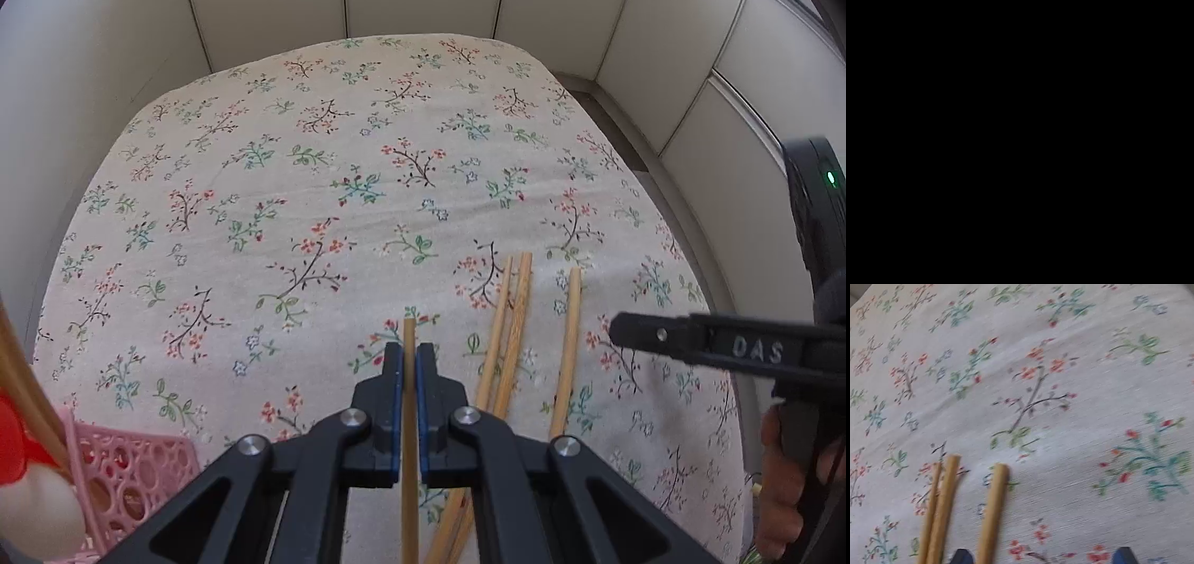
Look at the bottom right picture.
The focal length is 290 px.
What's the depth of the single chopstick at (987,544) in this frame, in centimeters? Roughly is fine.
15 cm
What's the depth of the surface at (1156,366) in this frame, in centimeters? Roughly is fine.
15 cm
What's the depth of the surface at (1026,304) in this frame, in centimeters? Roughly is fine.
21 cm
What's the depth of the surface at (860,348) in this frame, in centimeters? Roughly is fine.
32 cm
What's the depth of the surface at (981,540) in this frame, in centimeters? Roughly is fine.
15 cm
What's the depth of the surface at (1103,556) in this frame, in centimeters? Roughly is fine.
12 cm
